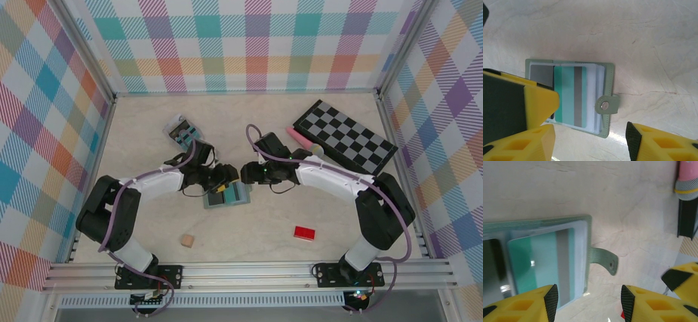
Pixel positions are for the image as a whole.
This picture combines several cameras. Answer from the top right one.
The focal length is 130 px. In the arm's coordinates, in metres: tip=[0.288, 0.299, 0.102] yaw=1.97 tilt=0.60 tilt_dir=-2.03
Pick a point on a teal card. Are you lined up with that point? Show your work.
Teal card: pixel (570, 95)
Spot straight below the gripper: (616, 108)
Error right in the image ≈ -0.066 m
Error up in the image ≈ 0.013 m
Image right, in the arm's axes = (cos(yaw), sin(yaw)) = (cos(1.97), sin(1.97)) = (-0.389, 0.921)
Image up, in the arm's axes = (-sin(yaw), cos(yaw)) = (-0.921, -0.389)
Move = error right × image right + error up × image up = -0.066 × (-0.389, 0.921) + 0.013 × (-0.921, -0.389) = (0.014, -0.066) m
Target = tip + move = (0.288, 0.299) + (0.014, -0.066) = (0.302, 0.233) m
Length of the move = √(0.014² + (-0.066)²) = 0.067 m
Lined up (within 0.02 m)? 0.067 ≥ 0.02, so no
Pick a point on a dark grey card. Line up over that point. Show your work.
Dark grey card: pixel (540, 73)
Spot straight below the gripper: (616, 108)
Error right in the image ≈ -0.126 m
Error up in the image ≈ 0.046 m
Image right, in the arm's axes = (cos(yaw), sin(yaw)) = (cos(1.97), sin(1.97)) = (-0.389, 0.921)
Image up, in the arm's axes = (-sin(yaw), cos(yaw)) = (-0.921, -0.389)
Move = error right × image right + error up × image up = -0.126 × (-0.389, 0.921) + 0.046 × (-0.921, -0.389) = (0.007, -0.134) m
Target = tip + move = (0.288, 0.299) + (0.007, -0.134) = (0.295, 0.165) m
Length of the move = √(0.007² + (-0.134)²) = 0.134 m
Lined up before moving (within 0.02 m)? 0.134 ≥ 0.02, so no
